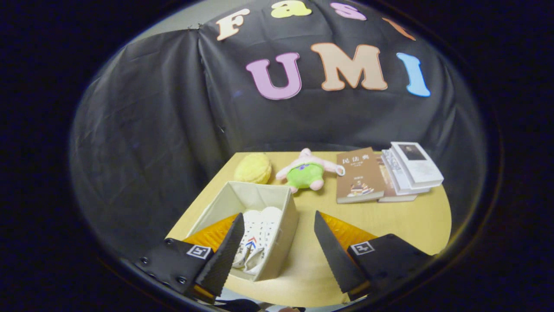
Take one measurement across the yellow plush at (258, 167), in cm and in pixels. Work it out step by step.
Actual size ≈ 16.1 cm
Endpoints: (236, 165), (272, 169)
Size in pixels = √((272 - 236)² + (169 - 165)²) = 36 px
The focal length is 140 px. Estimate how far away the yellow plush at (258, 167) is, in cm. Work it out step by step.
Depth = focal length · actual size / size in pixels = 140 · 16.1 / 36 = 62.6 cm
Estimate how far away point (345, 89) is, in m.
0.593
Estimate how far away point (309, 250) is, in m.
0.324
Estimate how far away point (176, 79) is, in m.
0.586
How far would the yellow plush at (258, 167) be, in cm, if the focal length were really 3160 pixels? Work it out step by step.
Depth = focal length · actual size / size in pixels = 3160 · 16.1 / 36 = 1413.2 cm
